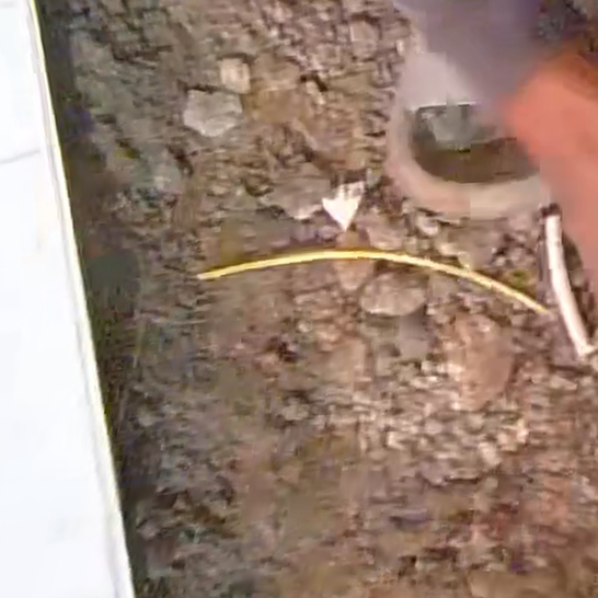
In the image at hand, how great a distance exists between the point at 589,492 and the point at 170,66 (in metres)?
0.33

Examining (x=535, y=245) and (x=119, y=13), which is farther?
(x=119, y=13)

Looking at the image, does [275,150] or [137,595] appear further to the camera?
[275,150]

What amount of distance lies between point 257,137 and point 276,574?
0.795ft

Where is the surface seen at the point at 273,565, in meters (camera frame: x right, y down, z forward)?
(-0.012, 0.131, 0.432)

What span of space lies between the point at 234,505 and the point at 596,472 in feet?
0.59

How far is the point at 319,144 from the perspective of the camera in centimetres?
49.2

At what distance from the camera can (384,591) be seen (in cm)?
42.4

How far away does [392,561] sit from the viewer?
42.8cm

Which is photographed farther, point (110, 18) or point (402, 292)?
point (110, 18)

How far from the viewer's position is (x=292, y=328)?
1.529 ft

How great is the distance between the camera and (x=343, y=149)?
0.49 m

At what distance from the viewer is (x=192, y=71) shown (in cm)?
50.6

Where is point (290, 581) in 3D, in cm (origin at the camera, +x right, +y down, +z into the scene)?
(-0.3, 13.8, 43.1)

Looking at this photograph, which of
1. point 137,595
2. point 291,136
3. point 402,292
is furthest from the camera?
point 291,136

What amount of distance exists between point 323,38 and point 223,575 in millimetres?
307

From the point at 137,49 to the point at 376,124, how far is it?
0.15 meters

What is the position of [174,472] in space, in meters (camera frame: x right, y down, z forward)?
(-0.061, 0.086, 0.439)

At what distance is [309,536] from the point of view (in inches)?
17.19

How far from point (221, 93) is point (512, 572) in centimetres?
30.7

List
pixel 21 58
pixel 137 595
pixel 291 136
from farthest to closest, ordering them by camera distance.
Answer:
pixel 21 58
pixel 291 136
pixel 137 595

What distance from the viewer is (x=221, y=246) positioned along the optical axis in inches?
19.30

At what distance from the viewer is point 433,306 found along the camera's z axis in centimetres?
44.7
